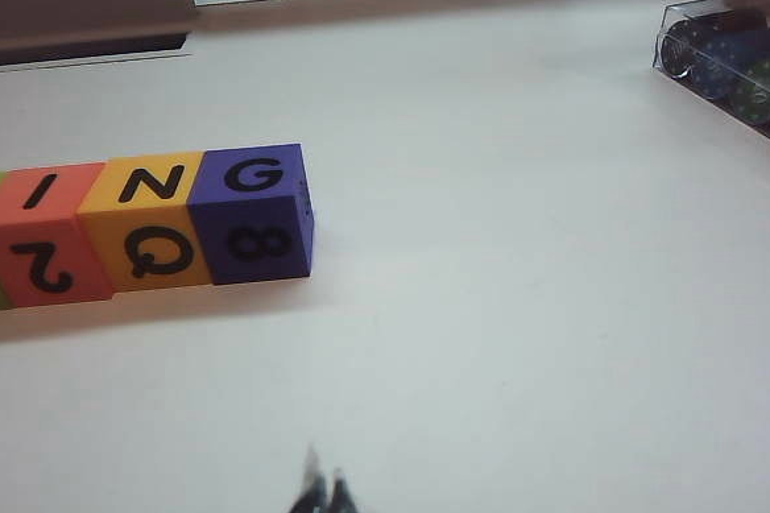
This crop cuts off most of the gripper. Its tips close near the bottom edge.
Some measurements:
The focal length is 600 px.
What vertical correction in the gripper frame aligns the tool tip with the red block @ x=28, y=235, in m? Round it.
Move the gripper 0.06 m down.
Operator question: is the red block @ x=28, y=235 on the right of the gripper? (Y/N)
N.
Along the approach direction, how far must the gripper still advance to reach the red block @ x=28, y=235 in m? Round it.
About 0.19 m, forward only.
